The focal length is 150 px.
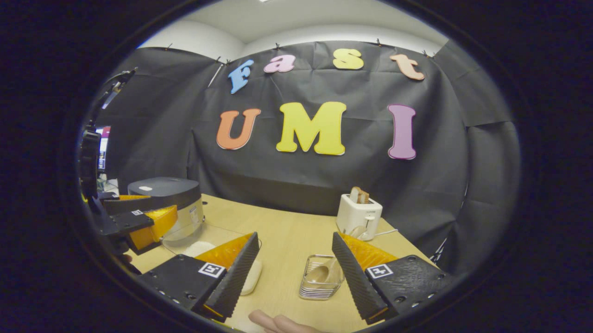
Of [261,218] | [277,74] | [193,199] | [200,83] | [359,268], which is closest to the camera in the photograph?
[359,268]

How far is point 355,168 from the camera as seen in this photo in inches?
25.74

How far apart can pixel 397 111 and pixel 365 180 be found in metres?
0.433

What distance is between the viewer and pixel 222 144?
2.975ft

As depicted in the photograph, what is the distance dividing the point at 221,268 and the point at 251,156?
0.805 m

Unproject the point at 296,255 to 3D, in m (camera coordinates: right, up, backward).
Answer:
(0.008, -0.243, -0.380)

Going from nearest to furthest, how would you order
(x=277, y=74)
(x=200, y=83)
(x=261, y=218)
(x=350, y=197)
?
(x=350, y=197) → (x=261, y=218) → (x=277, y=74) → (x=200, y=83)

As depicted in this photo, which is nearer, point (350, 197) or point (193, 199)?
point (193, 199)

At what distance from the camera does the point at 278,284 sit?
25.3 cm

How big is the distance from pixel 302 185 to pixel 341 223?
0.284 m

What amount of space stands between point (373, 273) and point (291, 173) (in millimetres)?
700

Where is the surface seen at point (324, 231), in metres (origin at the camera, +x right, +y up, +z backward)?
(0.118, -0.228, -0.550)

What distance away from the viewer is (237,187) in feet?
2.818

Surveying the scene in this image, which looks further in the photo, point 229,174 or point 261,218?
point 229,174

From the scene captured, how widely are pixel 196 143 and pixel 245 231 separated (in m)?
0.912

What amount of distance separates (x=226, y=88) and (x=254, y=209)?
108.9cm

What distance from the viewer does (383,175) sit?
0.623 m

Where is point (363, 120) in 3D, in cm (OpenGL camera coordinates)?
(33.1, 32.1, -62.7)

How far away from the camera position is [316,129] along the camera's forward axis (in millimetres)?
706

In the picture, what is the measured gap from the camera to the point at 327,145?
2.262 feet

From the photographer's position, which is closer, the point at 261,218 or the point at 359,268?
the point at 359,268

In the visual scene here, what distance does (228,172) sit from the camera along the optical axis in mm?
862

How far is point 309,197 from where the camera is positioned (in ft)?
2.435
